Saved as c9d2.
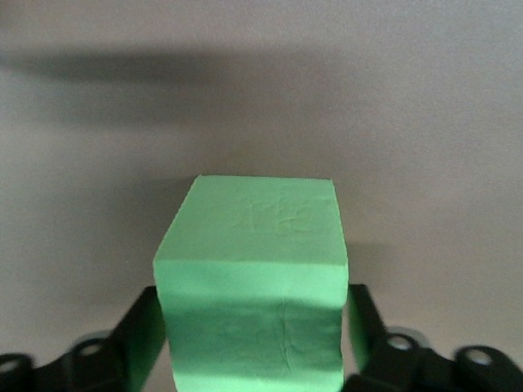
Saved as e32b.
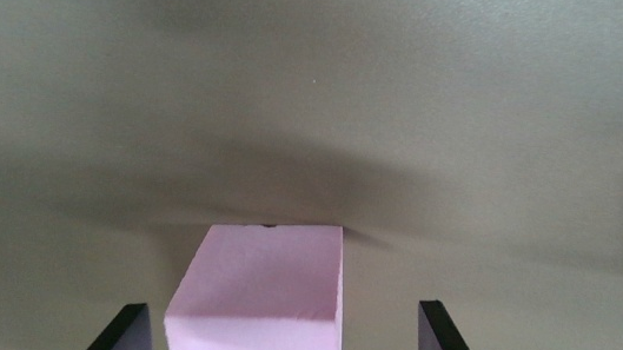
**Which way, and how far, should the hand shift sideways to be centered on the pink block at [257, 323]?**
0.4 in left.

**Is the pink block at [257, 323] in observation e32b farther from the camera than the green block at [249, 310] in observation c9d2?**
Yes.

